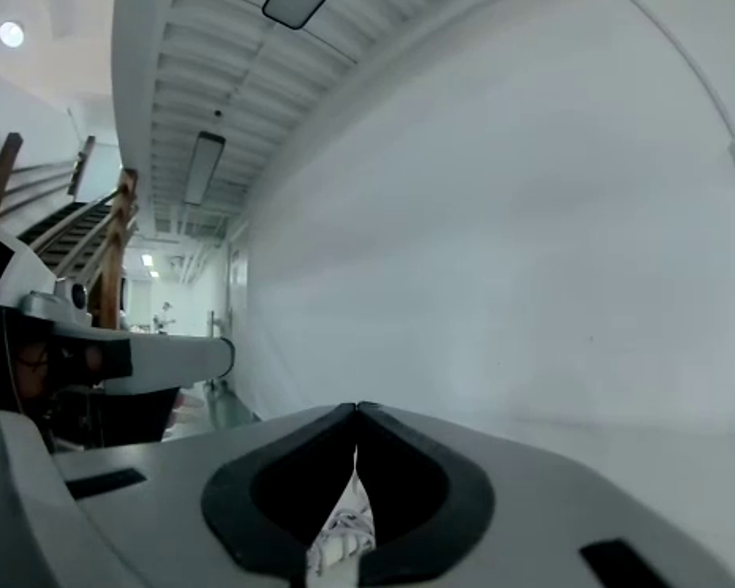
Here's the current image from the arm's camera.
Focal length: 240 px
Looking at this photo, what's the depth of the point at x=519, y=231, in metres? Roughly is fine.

Approx. 0.6 meters

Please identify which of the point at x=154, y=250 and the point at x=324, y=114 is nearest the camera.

The point at x=324, y=114

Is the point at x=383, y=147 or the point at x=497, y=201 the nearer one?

The point at x=497, y=201

